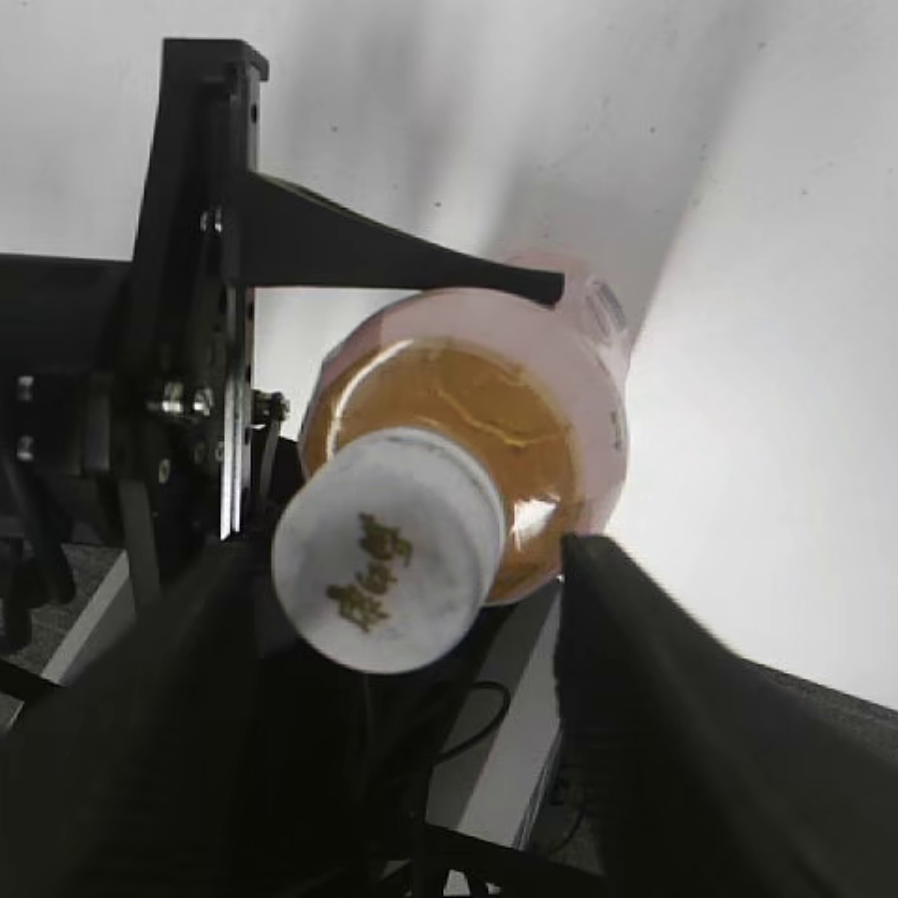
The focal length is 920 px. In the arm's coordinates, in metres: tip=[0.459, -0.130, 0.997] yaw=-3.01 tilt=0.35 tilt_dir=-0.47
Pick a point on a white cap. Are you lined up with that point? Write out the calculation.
White cap: at (386, 547)
Going straight down, the gripper lands at: (409, 606)
Error right in the image ≈ -0.003 m
Error up in the image ≈ 0.008 m
Image right, in the arm's axes = (cos(yaw), sin(yaw)) = (cos(-3.01), sin(-3.01)) = (-0.991, -0.131)
Image up, in the arm's axes = (-sin(yaw), cos(yaw)) = (0.131, -0.991)
Move = error right × image right + error up × image up = -0.003 × (-0.991, -0.131) + 0.008 × (0.131, -0.991) = (0.004, -0.008) m
New position = tip + move = (0.459, -0.130) + (0.004, -0.008) = (0.463, -0.138) m
Length of the move = √(0.004² + (-0.008)²) = 0.009 m
Lined up (within 0.02 m)? 0.009 < 0.02, so yes
